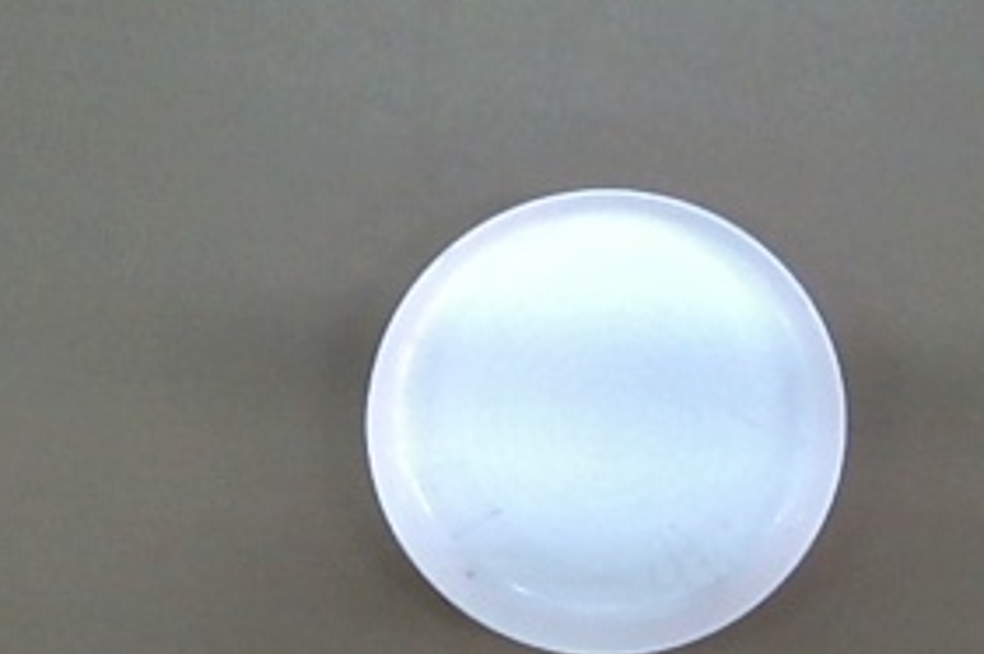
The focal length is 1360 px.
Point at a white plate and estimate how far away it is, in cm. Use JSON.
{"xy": [611, 403], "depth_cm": 53.7}
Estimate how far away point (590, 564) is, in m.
0.549
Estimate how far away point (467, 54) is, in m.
0.515
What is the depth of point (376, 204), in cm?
52.6
